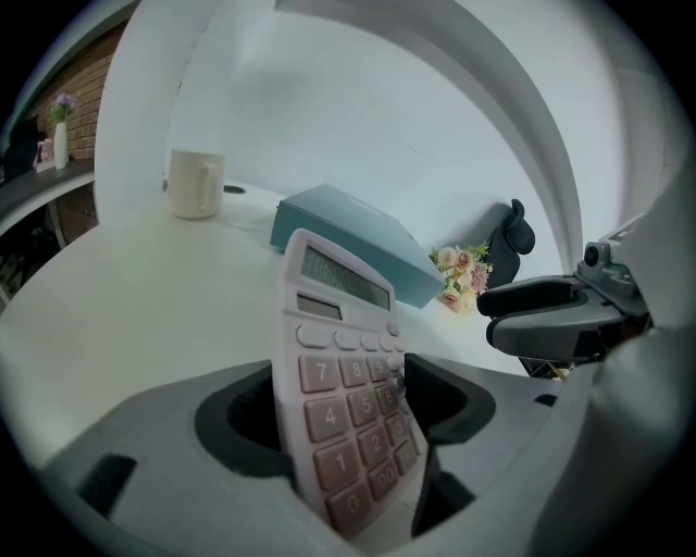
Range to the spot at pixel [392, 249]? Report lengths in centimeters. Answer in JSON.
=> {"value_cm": 20.5}
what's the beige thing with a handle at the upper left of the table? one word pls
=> Mug
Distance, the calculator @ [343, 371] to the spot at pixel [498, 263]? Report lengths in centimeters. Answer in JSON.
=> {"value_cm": 77.9}
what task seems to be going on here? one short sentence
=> The gripper is holding a calculator above a white table.
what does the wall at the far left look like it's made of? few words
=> Brown brick
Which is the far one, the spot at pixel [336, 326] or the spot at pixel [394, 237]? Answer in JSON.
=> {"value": "spot at pixel [394, 237]"}
